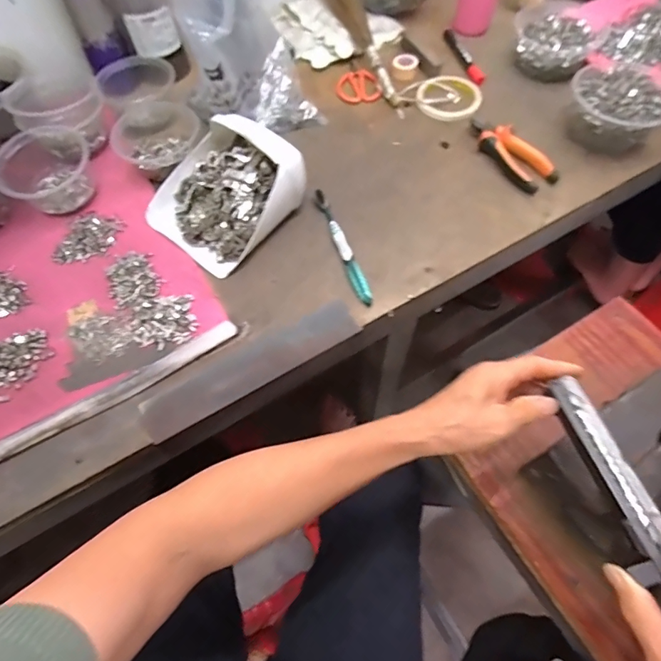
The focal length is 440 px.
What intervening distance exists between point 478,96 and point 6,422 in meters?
0.750

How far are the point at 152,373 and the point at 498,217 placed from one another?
1.522 feet

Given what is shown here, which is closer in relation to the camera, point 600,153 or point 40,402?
point 40,402

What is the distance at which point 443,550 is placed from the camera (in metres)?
1.043

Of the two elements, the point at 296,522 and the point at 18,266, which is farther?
the point at 18,266

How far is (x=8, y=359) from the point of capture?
18.75 inches

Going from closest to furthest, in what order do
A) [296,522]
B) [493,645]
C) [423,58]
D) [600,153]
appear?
[296,522] → [493,645] → [600,153] → [423,58]

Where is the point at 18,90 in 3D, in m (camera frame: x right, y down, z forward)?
(-0.412, -0.317, 0.581)

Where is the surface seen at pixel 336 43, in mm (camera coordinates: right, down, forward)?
(10, -473, 724)

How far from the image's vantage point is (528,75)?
0.691 m

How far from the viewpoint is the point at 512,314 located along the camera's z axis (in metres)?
1.175

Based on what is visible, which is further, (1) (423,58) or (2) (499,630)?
(1) (423,58)

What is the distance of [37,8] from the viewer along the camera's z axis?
706 millimetres

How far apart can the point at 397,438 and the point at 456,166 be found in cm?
43.5

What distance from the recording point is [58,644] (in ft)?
0.752

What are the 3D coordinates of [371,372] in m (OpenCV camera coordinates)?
(0.061, 0.064, 0.664)

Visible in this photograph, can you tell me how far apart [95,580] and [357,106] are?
673mm

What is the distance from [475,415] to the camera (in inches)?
13.24

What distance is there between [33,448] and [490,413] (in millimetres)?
439

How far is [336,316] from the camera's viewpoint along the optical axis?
0.506 metres

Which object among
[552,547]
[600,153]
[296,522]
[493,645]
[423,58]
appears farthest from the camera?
[423,58]

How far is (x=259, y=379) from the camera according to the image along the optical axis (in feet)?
1.543

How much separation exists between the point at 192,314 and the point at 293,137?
31.1cm
